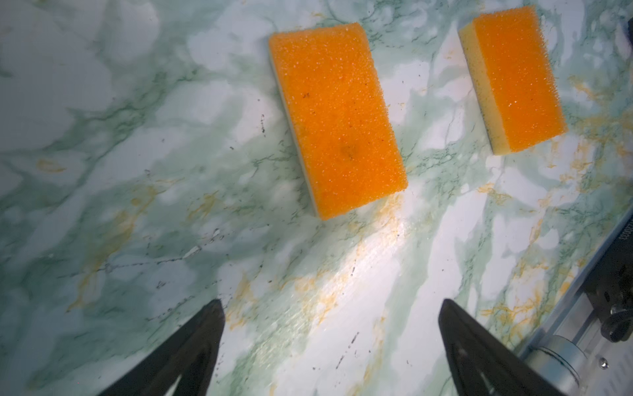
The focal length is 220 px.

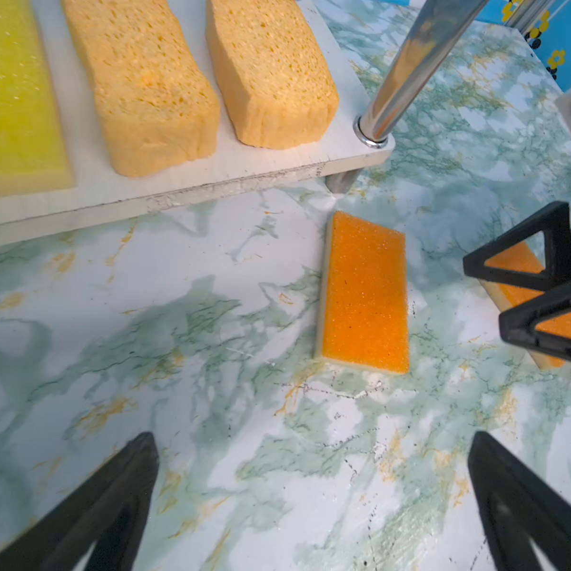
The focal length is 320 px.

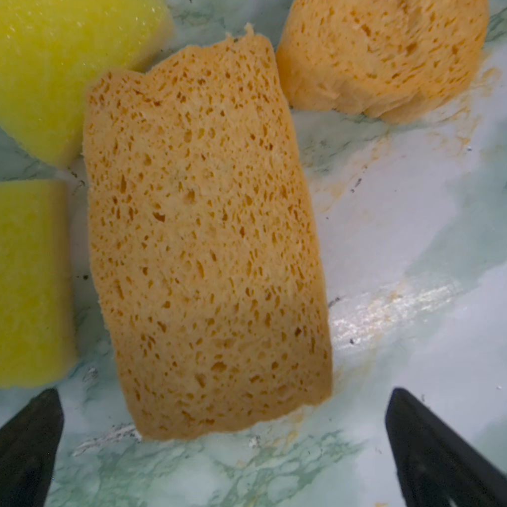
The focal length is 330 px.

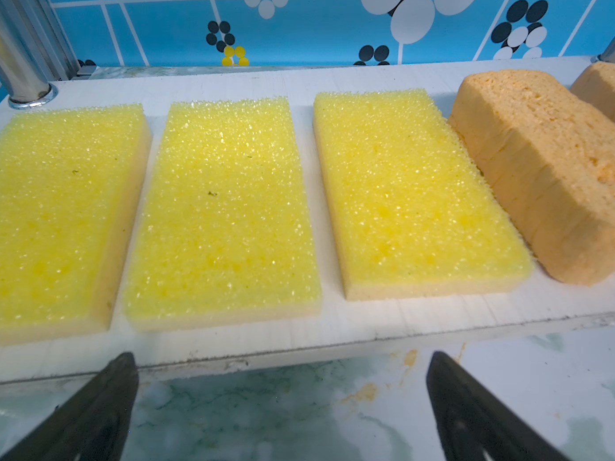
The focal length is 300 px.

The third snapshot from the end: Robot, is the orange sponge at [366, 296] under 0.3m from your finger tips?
yes
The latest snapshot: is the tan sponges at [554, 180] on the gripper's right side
yes
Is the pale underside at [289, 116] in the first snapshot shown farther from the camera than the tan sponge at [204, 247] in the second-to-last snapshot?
yes
